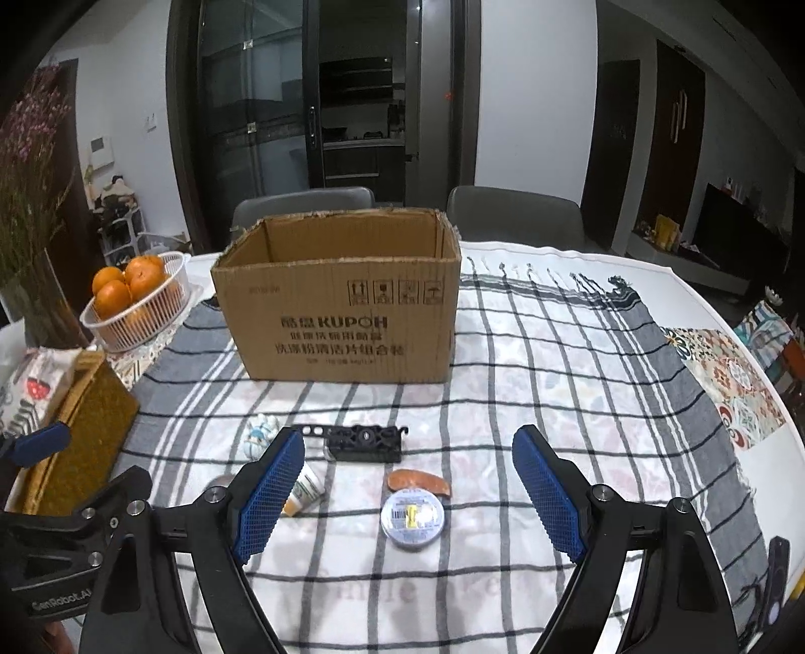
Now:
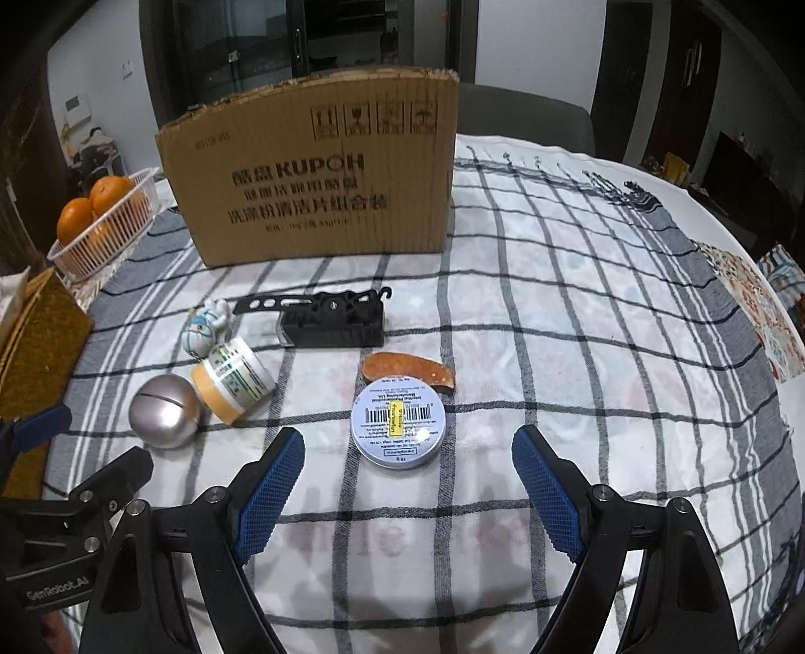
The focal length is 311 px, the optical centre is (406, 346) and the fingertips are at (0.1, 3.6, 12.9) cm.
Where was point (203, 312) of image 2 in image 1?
[258, 425]
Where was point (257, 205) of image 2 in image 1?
[300, 343]
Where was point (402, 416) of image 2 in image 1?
[416, 515]
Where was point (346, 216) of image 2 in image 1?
[371, 358]
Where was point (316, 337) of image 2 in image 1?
[352, 455]
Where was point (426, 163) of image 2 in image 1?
[435, 325]
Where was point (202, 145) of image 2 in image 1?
[255, 291]
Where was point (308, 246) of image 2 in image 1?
[339, 375]
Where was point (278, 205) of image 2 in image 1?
[318, 346]
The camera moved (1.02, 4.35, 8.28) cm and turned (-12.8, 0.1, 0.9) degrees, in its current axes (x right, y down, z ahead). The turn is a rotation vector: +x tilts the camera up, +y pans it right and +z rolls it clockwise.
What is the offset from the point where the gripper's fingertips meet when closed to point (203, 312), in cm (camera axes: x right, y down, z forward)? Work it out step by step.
Same point in image 1: (258, 425)
Lens distortion: too large to triangulate
Estimated depth: about 19.9 cm
Right of the camera: about -15.5 cm
Down from the camera: about -2.6 cm
From the fingertips = (right, down, depth) - fingertips = (-15.5, -2.6, 19.9) - (0.1, 3.6, 12.9) = (-15.6, -6.2, 7.0) cm
Between the fingers? no
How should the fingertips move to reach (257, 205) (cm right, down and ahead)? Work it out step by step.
Same point in image 1: (300, 343)
Lens distortion: too large to triangulate
Estimated depth: about 20.3 cm
Right of the camera: about -11.6 cm
Down from the camera: about -11.0 cm
From the fingertips = (right, down, depth) - fingertips = (-11.6, -11.0, 20.3) - (0.1, 3.6, 12.9) = (-11.7, -14.6, 7.4) cm
Between the fingers? no
